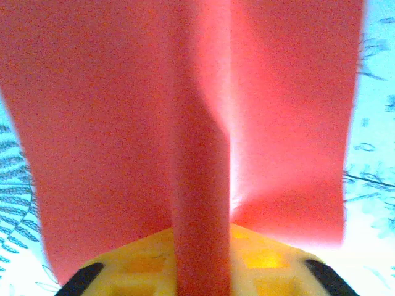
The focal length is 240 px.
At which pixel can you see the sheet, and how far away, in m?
(93,123), 0.091 m

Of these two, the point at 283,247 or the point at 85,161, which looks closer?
the point at 283,247

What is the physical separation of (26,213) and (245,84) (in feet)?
0.332

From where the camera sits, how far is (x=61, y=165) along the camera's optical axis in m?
0.094

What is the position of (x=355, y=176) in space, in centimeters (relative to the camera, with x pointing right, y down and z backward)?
(6.2, 1.1, -9.4)

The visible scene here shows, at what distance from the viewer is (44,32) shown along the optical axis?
8.5 cm

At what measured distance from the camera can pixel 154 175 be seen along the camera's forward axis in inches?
3.72

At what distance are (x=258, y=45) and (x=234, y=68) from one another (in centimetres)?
1.1

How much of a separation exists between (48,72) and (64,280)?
86 mm

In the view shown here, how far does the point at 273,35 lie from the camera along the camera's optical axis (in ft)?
0.277

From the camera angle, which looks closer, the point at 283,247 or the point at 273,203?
the point at 283,247

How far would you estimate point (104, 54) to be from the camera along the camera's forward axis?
8.6cm

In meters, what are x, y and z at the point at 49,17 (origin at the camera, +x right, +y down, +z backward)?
(-0.053, -0.046, -0.084)

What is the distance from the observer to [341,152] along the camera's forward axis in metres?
0.092

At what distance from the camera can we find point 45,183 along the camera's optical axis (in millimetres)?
95

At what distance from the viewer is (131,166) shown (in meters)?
0.094
